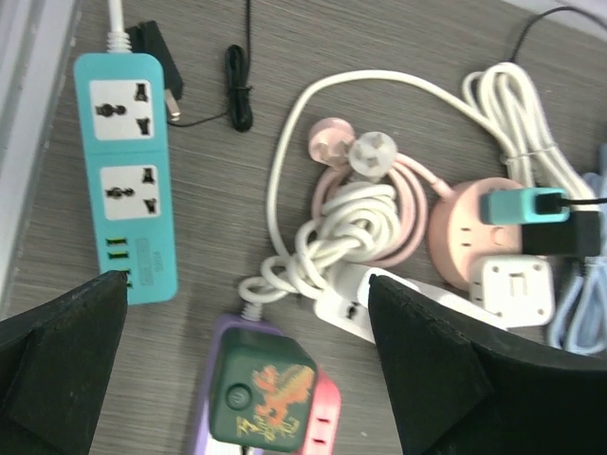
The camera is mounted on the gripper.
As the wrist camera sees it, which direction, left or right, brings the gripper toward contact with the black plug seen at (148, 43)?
Left.
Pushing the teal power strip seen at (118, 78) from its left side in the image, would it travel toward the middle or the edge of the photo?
The middle.
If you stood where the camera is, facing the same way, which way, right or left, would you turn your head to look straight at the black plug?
Left.
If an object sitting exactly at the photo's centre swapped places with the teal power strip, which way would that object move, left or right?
Left.
